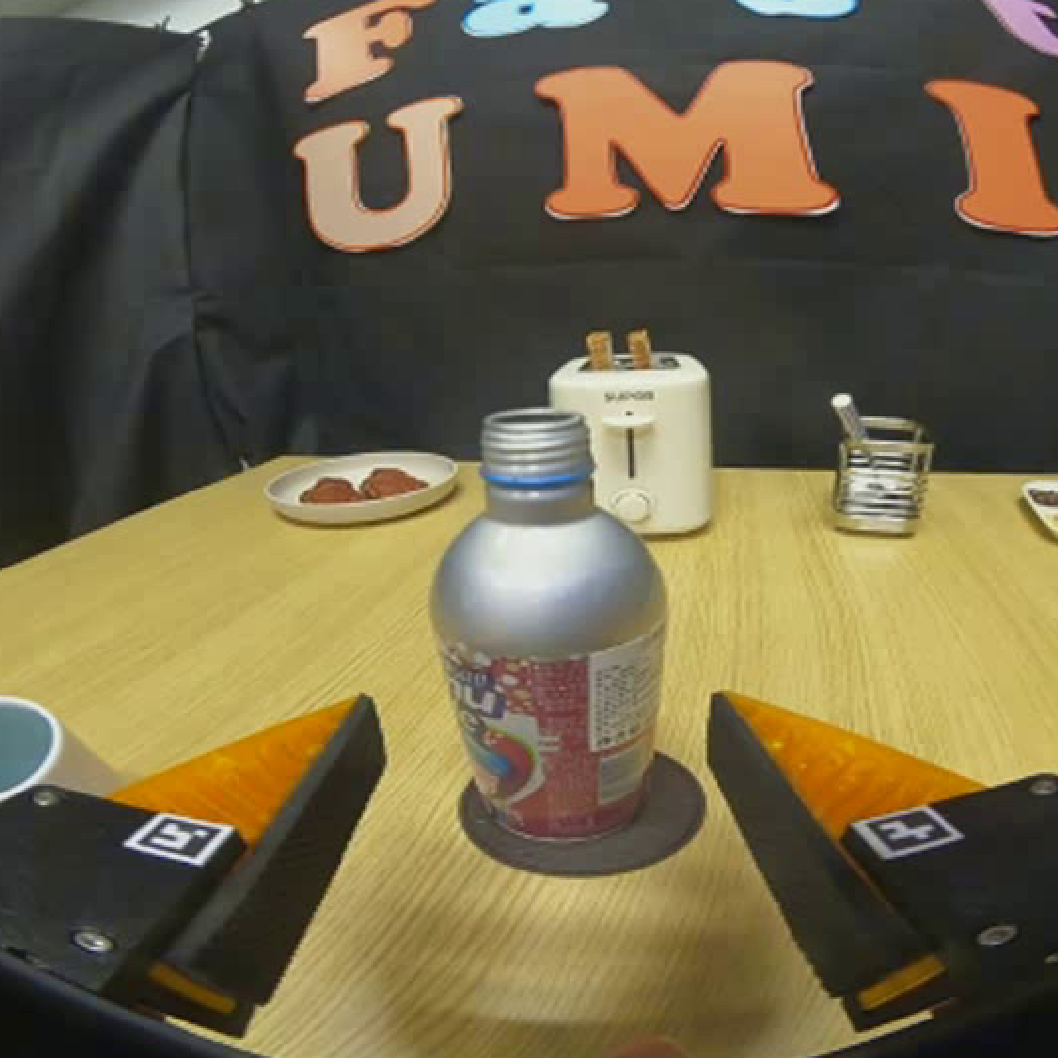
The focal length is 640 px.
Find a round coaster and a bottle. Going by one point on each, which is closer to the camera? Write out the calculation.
Round coaster: at (660, 831), depth ~ 21.0 cm
Bottle: at (547, 595), depth ~ 16.4 cm
Compare the depths: 16.4 < 21.0
Closer: bottle
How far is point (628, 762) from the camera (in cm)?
19.2
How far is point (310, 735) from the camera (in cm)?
12.2
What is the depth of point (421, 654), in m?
0.369
